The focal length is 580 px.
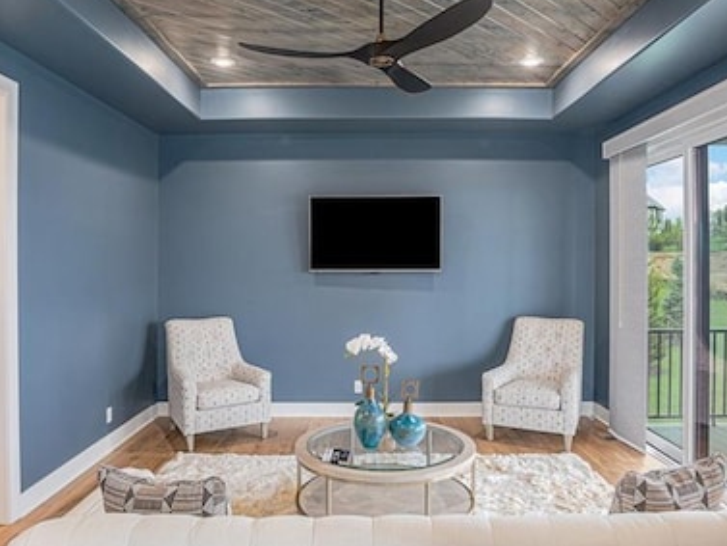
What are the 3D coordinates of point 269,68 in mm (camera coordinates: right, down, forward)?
(-709, -1563, 4454)

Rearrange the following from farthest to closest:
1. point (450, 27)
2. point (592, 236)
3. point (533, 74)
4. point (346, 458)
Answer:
point (592, 236)
point (533, 74)
point (346, 458)
point (450, 27)

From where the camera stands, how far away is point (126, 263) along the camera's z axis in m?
4.94

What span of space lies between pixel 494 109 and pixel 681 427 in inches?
112

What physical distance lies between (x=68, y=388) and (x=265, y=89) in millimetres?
2714

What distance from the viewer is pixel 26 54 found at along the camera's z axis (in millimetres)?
3512

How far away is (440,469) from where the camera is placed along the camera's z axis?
9.71ft

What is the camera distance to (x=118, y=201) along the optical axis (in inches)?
188

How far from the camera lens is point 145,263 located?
5352mm

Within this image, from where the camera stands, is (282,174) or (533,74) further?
(282,174)

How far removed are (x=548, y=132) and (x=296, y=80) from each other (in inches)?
92.1

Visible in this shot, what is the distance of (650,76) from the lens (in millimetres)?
3625

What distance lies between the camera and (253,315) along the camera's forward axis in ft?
18.2

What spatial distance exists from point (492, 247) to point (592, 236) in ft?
3.09

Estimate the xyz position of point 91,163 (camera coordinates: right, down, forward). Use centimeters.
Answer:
(-197, -81, 436)

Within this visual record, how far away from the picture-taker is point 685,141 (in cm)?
381

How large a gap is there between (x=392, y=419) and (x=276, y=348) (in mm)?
2449

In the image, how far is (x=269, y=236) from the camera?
18.2 ft

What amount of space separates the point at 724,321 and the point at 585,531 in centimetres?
284

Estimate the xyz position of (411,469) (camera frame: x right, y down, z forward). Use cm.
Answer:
(25, 99, 295)

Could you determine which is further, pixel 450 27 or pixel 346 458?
pixel 346 458

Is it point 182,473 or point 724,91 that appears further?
point 182,473

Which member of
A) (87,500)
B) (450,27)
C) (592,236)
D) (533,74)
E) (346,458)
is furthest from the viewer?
(592,236)
